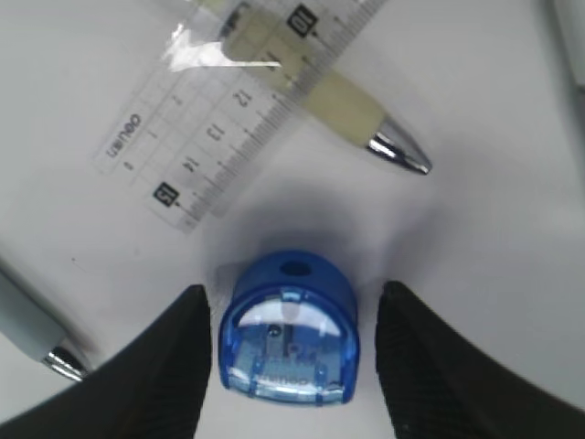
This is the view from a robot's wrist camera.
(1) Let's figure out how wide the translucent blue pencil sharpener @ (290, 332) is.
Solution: 3.5 cm
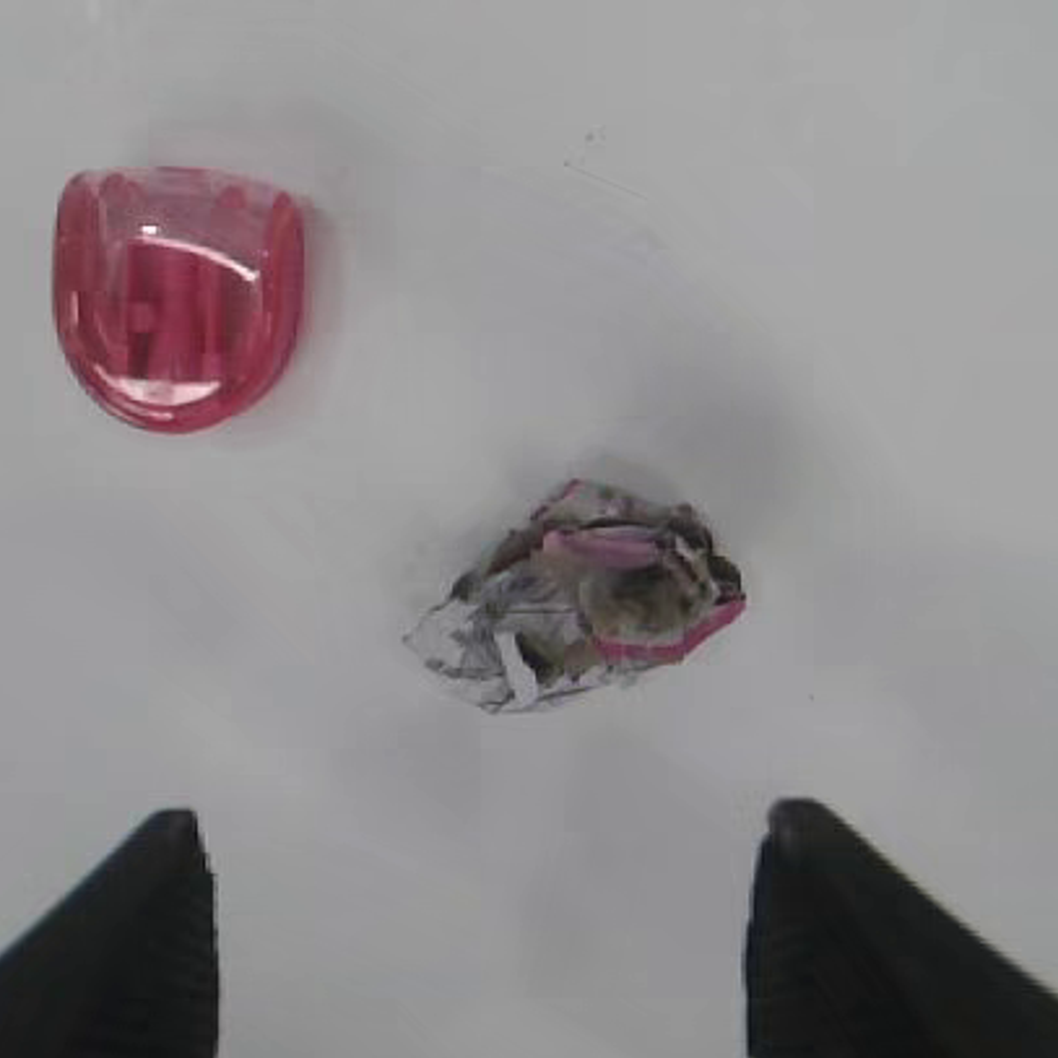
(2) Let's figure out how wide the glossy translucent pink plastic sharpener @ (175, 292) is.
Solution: 3.9 cm
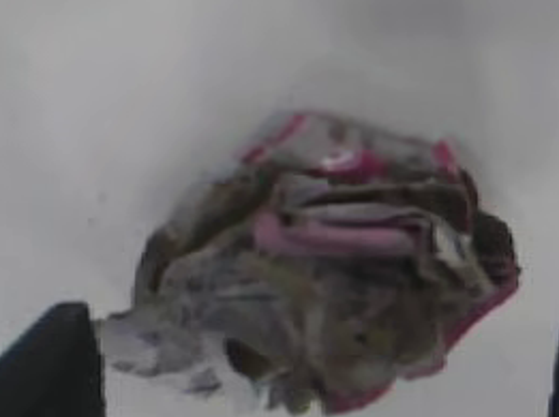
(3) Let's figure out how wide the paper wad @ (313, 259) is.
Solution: 4.8 cm
